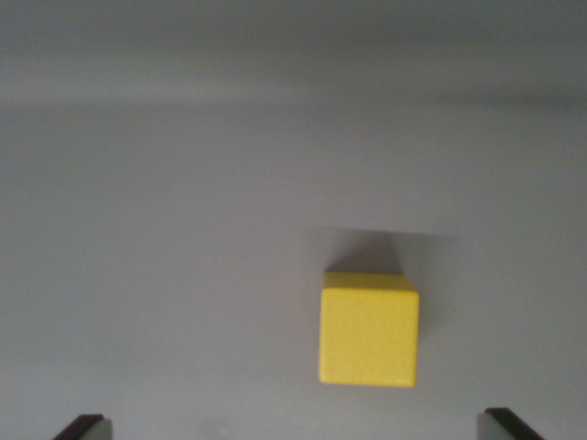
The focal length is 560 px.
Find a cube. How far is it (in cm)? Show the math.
Position in the image: (370, 309)
Opposite edges: (366, 384), (371, 274)
Size in the image = √((371 − 366)² + (384 − 274)²) = 110 px
Actual size ≈ 5.4 cm
Depth = focal length × actual size / size in the image = 560 × 5.4 / 110 = 27.5 cm
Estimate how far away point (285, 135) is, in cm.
28.9
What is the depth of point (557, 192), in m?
0.285
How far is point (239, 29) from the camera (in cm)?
28.5
